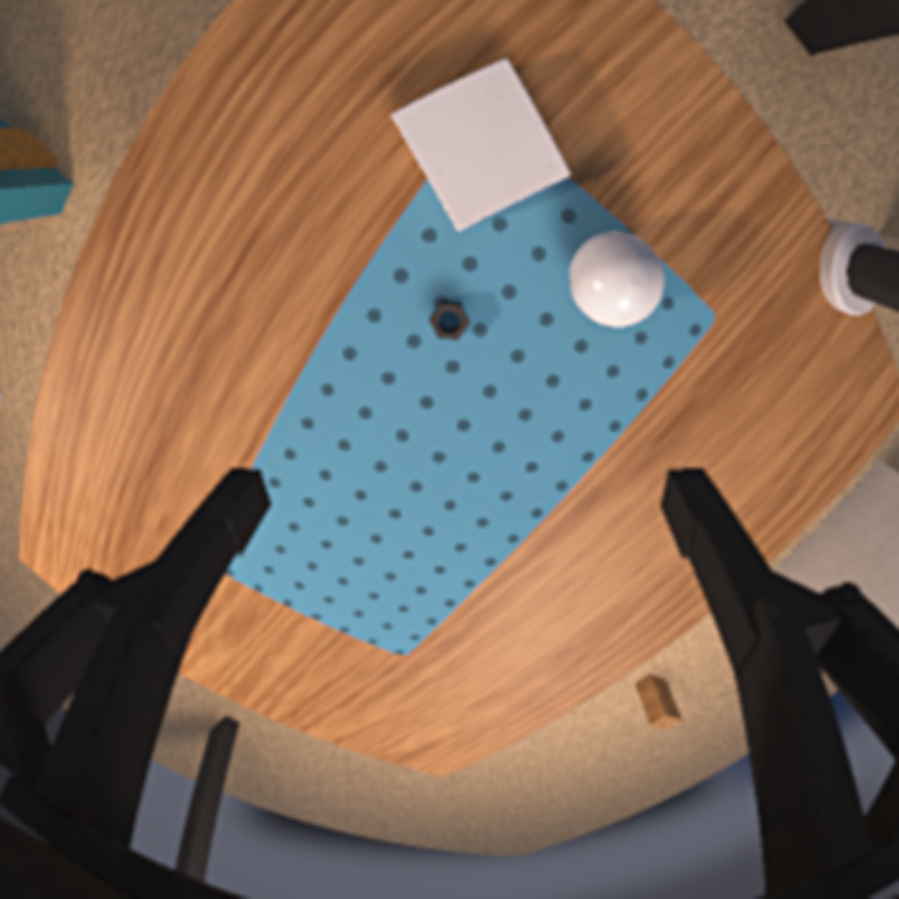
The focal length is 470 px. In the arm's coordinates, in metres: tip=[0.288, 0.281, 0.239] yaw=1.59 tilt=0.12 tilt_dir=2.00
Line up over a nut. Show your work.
Nut: at (455, 331)
Going straight down, the gripper lands at: (449, 291)
Gap right in the picture ≈ 0.003 m
Gap up in the picture ≈ -0.027 m
Picture right, in the arm's axes = (cos(yaw), sin(yaw)) = (cos(1.59), sin(1.59)) = (-0.019, 1.000)
Picture up, in the arm's axes = (-sin(yaw), cos(yaw)) = (-1.000, -0.019)
Move = gap right × picture right + gap up × picture up = 0.003 × (-0.019, 1.000) + (-0.027) × (-1.000, -0.019) = (0.027, 0.004) m
Goal = tip + move = (0.288, 0.281) + (0.027, 0.004) = (0.315, 0.285) m
Distance to move = √(0.027² + 0.004²) = 0.027 m
Lined up before moving (within 0.02 m)? 0.027 ≥ 0.02, so no
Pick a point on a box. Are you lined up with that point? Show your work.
Box: at (481, 143)
Going straight down, the gripper lands at: (449, 291)
Gap right in the picture ≈ 0.024 m
Gap up in the picture ≈ 0.105 m
Picture right, in the arm's axes = (cos(yaw), sin(yaw)) = (cos(1.59), sin(1.59)) = (-0.019, 1.000)
Picture up, in the arm's axes = (-sin(yaw), cos(yaw)) = (-1.000, -0.019)
Move = gap right × picture right + gap up × picture up = 0.024 × (-0.019, 1.000) + 0.105 × (-1.000, -0.019) = (-0.105, 0.022) m
Goal = tip + move = (0.288, 0.281) + (-0.105, 0.022) = (0.183, 0.303) m
Distance to move = √((-0.105)² + 0.022²) = 0.107 m
Lined up (within 0.02 m)? 0.107 ≥ 0.02, so no
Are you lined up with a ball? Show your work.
Ball: at (615, 278)
Going straight down, the gripper lands at: (449, 291)
Gap right in the picture ≈ 0.104 m
Gap up in the picture ≈ 0.018 m
Picture right, in the arm's axes = (cos(yaw), sin(yaw)) = (cos(1.59), sin(1.59)) = (-0.019, 1.000)
Picture up, in the arm's axes = (-sin(yaw), cos(yaw)) = (-1.000, -0.019)
Move = gap right × picture right + gap up × picture up = 0.104 × (-0.019, 1.000) + 0.018 × (-1.000, -0.019) = (-0.020, 0.104) m
Goal = tip + move = (0.288, 0.281) + (-0.020, 0.104) = (0.268, 0.385) m
Distance to move = √((-0.020)² + 0.104²) = 0.106 m
Lined up (within 0.02 m)? 0.106 ≥ 0.02, so no
